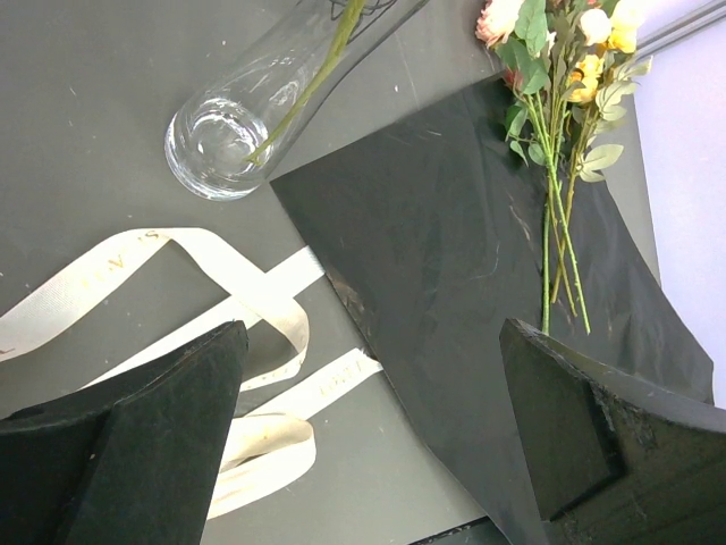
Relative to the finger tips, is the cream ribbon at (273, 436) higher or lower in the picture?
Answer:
Lower
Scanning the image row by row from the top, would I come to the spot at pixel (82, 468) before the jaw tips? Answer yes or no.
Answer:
No
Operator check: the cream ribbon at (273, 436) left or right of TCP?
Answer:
Left
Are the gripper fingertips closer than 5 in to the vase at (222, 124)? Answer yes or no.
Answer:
No
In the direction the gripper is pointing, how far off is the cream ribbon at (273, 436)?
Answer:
22 mm
